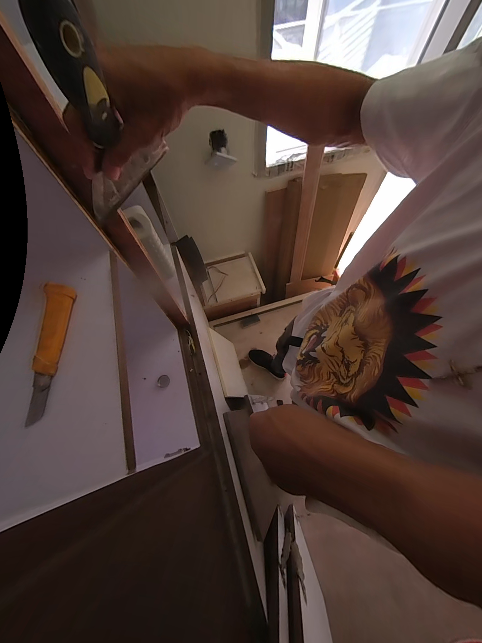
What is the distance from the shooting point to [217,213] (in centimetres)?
128.2

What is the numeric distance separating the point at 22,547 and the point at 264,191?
1336mm

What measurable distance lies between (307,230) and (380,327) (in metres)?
1.30

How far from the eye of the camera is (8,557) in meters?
0.12

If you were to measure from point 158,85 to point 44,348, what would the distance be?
314 mm

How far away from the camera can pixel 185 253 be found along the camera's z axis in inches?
52.39

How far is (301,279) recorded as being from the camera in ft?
5.31

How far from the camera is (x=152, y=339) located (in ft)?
2.17

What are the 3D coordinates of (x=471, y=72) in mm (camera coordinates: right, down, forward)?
(185, -200, 182)

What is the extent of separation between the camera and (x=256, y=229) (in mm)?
1397

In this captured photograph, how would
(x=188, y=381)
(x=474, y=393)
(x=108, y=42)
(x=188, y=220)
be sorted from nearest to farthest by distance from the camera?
1. (x=474, y=393)
2. (x=108, y=42)
3. (x=188, y=381)
4. (x=188, y=220)

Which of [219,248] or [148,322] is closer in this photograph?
[148,322]

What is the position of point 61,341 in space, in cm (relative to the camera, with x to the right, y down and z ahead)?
(-24.0, 2.6, 30.3)

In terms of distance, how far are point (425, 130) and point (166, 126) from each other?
0.25 metres

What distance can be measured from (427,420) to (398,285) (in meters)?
0.12

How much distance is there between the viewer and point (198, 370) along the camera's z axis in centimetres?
68.9

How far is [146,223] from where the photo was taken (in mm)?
600

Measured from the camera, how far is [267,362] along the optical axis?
1.35 meters

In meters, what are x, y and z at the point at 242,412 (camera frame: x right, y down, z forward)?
(0.005, 0.347, 0.866)

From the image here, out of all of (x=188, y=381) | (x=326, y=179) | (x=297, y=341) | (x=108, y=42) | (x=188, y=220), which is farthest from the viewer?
(x=188, y=220)

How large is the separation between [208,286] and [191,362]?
0.82m

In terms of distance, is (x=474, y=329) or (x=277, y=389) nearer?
(x=474, y=329)

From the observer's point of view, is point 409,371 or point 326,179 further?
point 326,179
